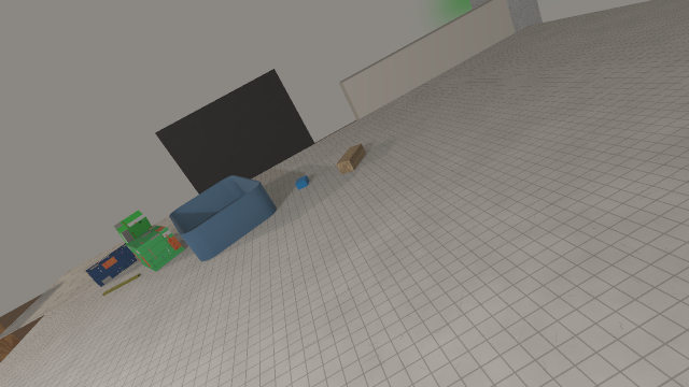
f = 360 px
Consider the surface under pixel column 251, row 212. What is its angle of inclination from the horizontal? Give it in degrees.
90
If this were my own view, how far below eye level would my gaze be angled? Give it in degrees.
21
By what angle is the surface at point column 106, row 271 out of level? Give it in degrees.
89
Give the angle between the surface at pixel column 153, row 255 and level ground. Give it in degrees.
90
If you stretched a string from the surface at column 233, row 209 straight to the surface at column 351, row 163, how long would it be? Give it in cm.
25
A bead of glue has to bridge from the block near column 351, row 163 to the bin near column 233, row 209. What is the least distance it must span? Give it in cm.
15
